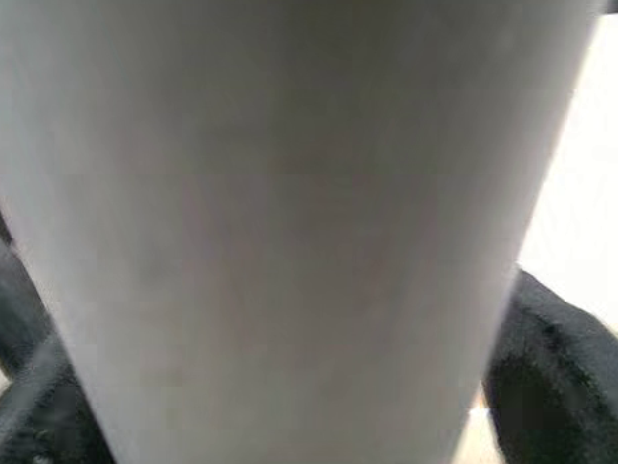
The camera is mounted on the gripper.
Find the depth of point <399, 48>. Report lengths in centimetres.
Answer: 3.9
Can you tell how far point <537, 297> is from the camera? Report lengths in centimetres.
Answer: 7.5
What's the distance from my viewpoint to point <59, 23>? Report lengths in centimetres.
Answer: 3.7
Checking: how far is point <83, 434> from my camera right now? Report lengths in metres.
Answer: 0.061
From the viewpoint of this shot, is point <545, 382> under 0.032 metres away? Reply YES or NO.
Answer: NO
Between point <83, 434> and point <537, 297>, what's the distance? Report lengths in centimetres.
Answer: 6.1
